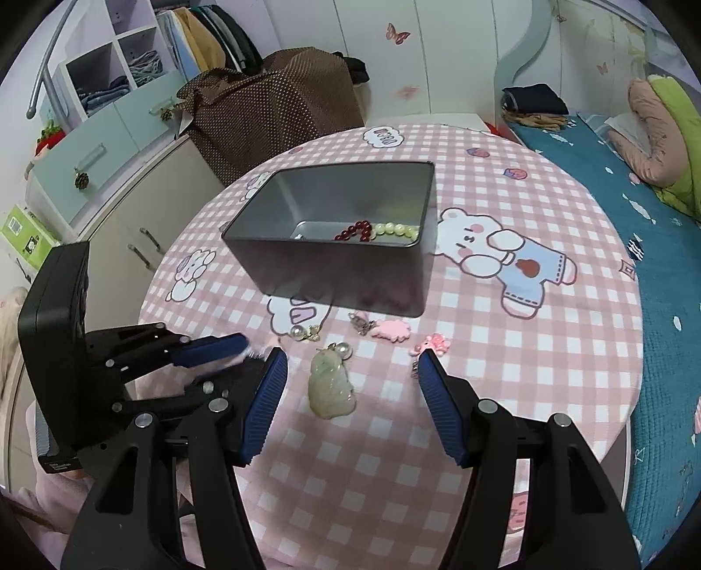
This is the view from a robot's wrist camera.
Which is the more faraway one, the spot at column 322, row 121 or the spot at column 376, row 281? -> the spot at column 322, row 121
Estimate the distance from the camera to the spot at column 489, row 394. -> 137 millimetres
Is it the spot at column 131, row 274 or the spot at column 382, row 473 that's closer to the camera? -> the spot at column 382, row 473
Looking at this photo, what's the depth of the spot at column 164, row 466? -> 52 millimetres
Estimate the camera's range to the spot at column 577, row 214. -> 200 millimetres
